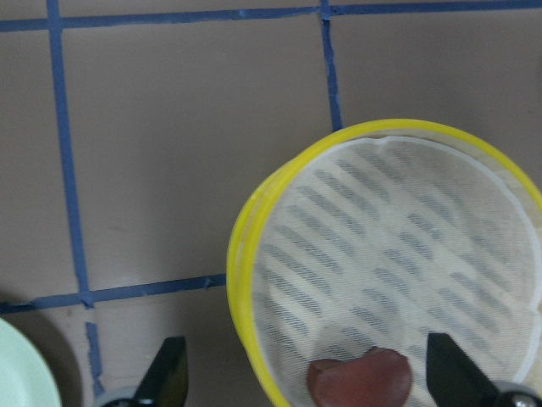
- In gripper-forward terms, how far away is the plate seen at x=27, y=381 from the tips, in cm?
= 15.5
- Need the left-right offset of the plate seen at x=27, y=381 wrt the fingertips. Report lengths in cm. Count right as positive.
= -22.0
